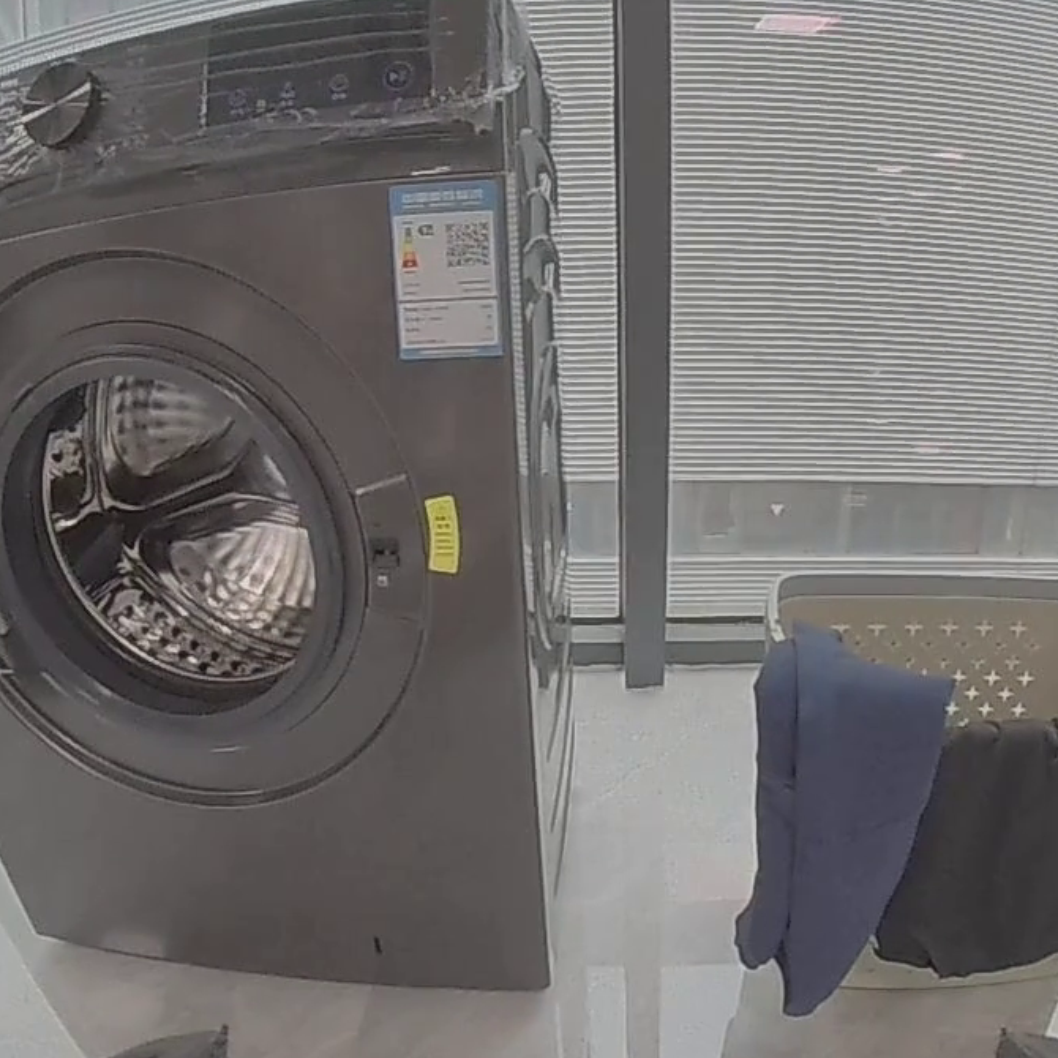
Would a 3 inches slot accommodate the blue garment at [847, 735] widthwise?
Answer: No.
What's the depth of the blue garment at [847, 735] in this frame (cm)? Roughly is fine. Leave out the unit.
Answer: 58
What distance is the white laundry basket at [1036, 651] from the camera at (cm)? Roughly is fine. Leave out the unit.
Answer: 83
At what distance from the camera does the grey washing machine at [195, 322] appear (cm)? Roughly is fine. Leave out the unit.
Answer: 51
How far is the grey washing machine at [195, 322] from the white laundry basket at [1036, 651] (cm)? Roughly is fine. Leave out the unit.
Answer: 85
